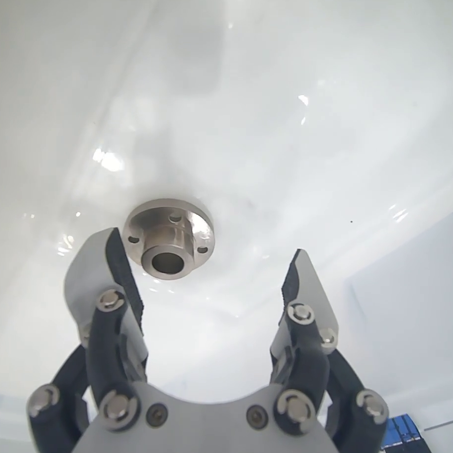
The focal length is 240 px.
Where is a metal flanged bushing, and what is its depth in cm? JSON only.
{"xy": [167, 236], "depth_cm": 13.0}
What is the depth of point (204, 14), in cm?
8.0
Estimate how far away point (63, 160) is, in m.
0.112
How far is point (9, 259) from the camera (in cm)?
15.4
